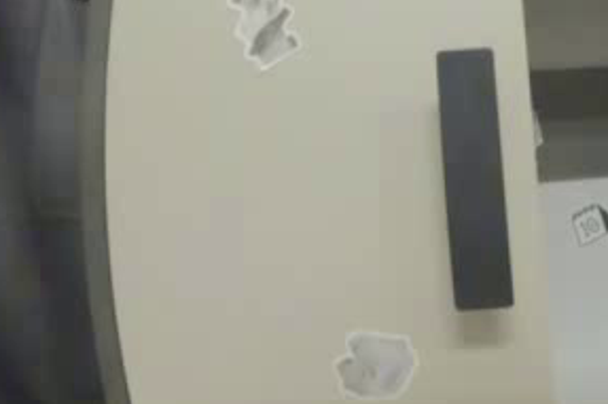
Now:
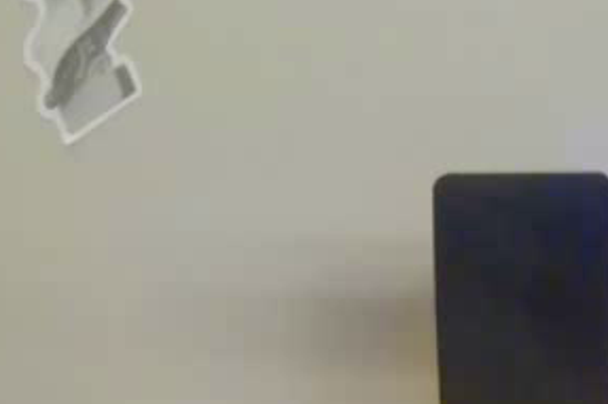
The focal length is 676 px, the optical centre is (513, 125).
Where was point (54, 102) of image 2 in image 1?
[254, 54]
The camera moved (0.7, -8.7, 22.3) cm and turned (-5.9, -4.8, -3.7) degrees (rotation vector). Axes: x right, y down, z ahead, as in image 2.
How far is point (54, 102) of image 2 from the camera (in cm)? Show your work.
Same point in image 1: (254, 54)
Lens distortion: too large to triangulate
Estimated depth ≈ 14.8 cm
